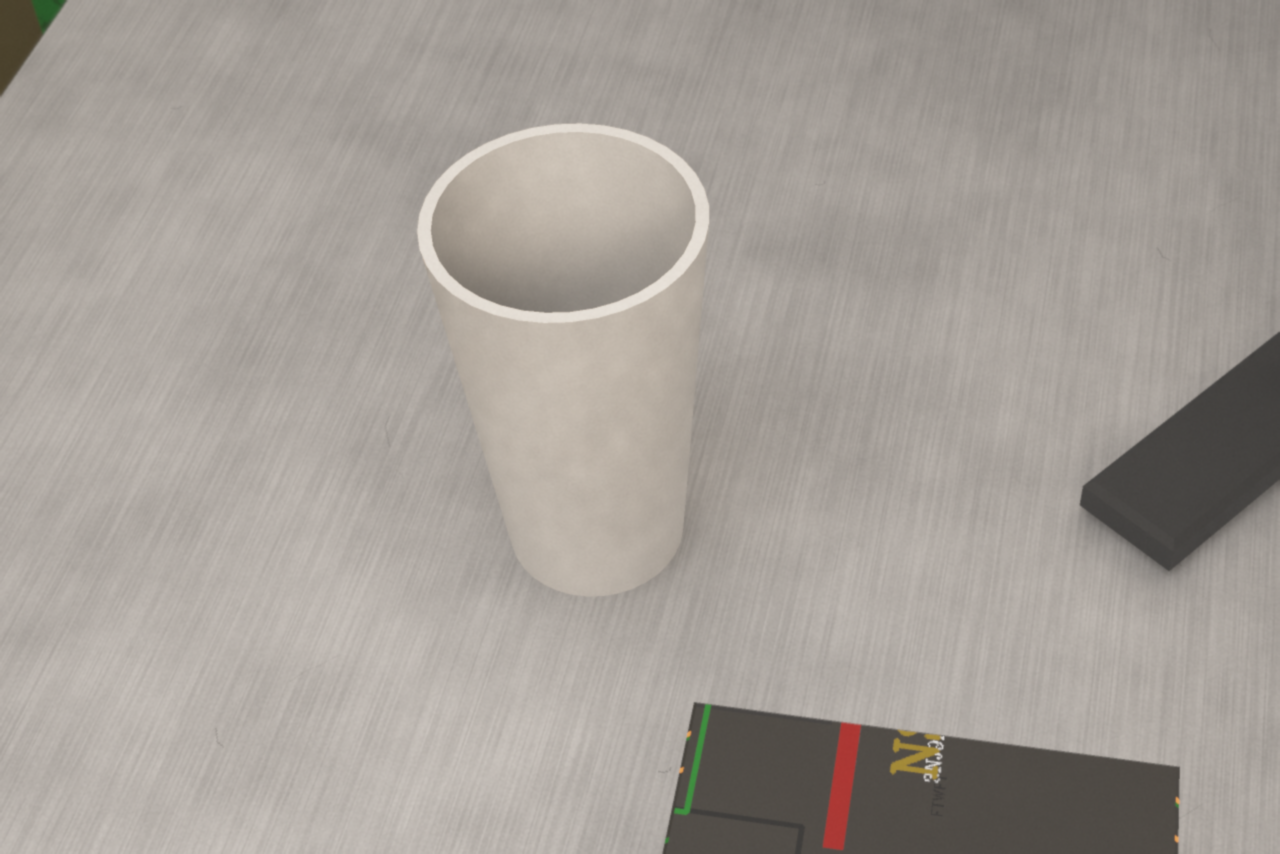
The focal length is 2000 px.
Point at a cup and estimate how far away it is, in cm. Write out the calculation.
Pixel: (582, 376)
Endpoints: (465, 394), (700, 321)
Size in the image = √((700 − 465)² + (394 − 321)²) = 246 px
Actual size ≈ 5.8 cm
Depth = focal length × actual size ÷ size in the image = 2000 × 5.8 ÷ 246 = 47.2 cm
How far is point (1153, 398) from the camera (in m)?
0.555
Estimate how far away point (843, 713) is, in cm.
49.2
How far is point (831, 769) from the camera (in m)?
0.410
